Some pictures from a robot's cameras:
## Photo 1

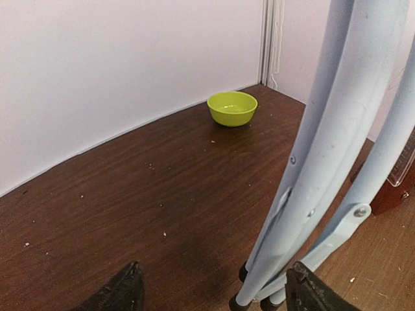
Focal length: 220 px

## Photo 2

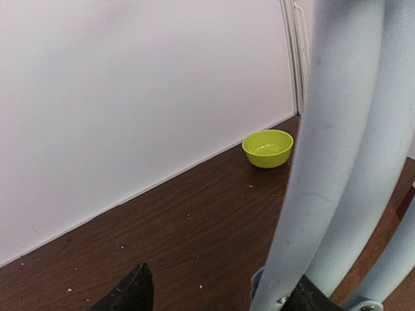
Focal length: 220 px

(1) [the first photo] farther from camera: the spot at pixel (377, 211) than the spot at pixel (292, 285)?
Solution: Yep
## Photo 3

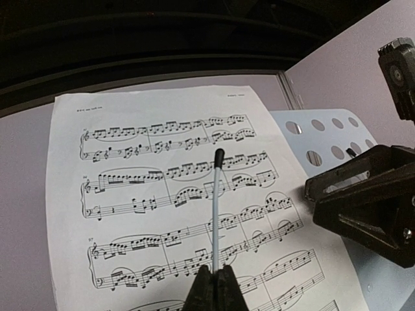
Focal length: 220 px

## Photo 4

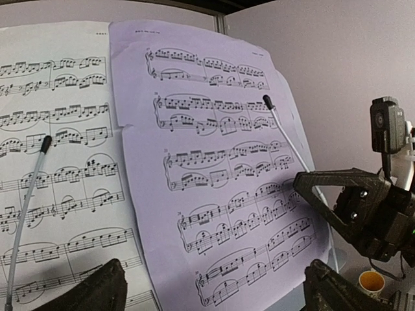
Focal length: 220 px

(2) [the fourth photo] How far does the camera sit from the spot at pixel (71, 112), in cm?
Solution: 13.0 centimetres
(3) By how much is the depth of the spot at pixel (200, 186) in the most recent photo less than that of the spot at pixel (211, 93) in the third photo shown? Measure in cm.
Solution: 5.8 centimetres
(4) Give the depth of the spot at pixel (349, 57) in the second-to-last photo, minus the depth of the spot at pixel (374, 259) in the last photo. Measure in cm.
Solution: 39.0 centimetres
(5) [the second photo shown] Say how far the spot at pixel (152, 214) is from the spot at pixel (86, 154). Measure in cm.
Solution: 20.1 centimetres
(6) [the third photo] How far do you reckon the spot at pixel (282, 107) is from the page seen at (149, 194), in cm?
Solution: 72.2 centimetres
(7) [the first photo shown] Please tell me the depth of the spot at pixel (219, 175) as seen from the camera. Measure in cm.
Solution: 38.2 centimetres
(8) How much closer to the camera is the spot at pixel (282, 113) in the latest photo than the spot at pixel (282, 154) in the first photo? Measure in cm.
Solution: 16.6 centimetres
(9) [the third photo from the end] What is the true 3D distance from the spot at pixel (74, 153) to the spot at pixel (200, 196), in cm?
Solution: 29.3 centimetres
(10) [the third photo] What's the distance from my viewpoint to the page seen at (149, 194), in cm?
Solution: 15.4 centimetres
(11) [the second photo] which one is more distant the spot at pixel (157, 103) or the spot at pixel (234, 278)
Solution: The spot at pixel (157, 103)
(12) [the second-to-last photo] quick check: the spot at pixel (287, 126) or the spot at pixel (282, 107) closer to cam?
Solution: The spot at pixel (287, 126)
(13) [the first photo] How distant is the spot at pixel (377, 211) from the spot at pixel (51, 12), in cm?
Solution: 68.9 centimetres
